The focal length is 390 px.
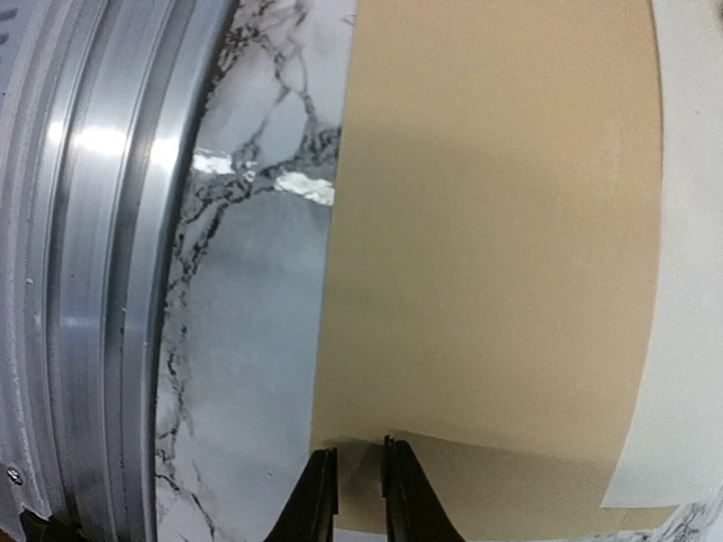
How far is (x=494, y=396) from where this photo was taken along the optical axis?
90mm

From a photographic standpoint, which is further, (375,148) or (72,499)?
(72,499)

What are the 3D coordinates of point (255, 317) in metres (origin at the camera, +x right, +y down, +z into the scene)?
(-0.024, 0.012, 0.093)

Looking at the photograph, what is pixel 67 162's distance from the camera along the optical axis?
0.094 m

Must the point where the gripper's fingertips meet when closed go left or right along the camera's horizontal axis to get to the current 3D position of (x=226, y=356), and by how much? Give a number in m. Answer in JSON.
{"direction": "left", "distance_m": 0.034}

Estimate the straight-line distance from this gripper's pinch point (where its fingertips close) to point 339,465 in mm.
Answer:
6

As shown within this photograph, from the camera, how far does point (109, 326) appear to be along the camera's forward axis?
99mm

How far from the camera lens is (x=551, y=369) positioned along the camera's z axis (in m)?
0.087

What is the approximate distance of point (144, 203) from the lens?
0.304ft

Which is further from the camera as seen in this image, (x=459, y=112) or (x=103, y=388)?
(x=103, y=388)

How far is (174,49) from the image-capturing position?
0.283 ft

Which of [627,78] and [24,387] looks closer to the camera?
[627,78]

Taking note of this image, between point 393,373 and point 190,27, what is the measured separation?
0.105 metres

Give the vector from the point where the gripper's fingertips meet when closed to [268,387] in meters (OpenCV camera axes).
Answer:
(-0.023, -0.021, 0.002)

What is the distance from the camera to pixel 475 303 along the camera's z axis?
87 mm

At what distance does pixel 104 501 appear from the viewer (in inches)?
4.40

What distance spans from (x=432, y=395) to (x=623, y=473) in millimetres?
73

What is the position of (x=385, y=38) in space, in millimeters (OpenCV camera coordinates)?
(8, -54, 81)

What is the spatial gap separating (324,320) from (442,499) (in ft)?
0.205

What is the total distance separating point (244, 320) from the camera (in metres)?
0.094

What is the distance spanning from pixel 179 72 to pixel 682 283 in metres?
0.148

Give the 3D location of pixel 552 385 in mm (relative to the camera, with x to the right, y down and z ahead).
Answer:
(51, 30, 88)

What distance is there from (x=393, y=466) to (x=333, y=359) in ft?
0.098

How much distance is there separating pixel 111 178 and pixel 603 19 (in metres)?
0.141

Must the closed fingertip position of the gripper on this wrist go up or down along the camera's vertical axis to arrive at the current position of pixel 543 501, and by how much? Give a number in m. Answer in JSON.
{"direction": "down", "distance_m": 0.018}
